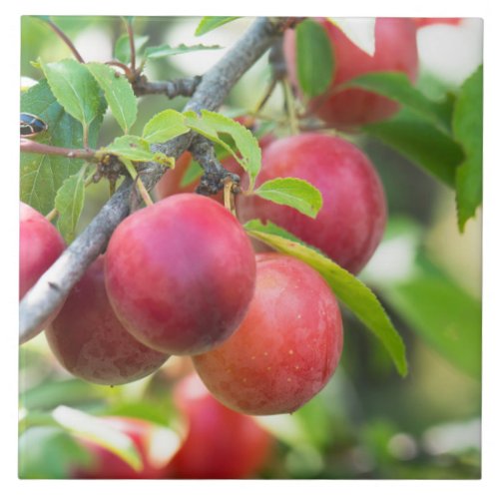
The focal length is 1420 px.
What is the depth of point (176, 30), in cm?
51.1
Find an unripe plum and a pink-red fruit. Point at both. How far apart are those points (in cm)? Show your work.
Unripe plum: at (278, 341), depth ≈ 37.2 cm
Pink-red fruit: at (180, 273), depth ≈ 33.8 cm
Offset across the image ≈ 3.0 cm
Depth offset = 37.2 − 33.8 = 3.4 cm
Distance = √(offset across the image² + depth offset²) = √(3.0² + 3.4²) = 4.5 cm
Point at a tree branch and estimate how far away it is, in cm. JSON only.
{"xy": [151, 174], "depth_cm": 36.2}
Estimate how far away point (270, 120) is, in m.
0.475
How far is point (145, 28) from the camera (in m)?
0.516
